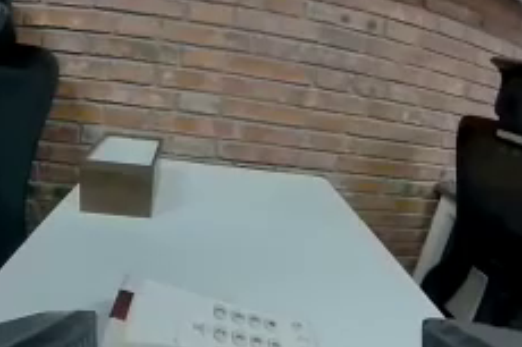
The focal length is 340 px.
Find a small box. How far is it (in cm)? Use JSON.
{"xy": [116, 180], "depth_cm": 56.3}
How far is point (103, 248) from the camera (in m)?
0.479
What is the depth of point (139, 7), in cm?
81.1
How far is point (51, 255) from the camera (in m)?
0.435
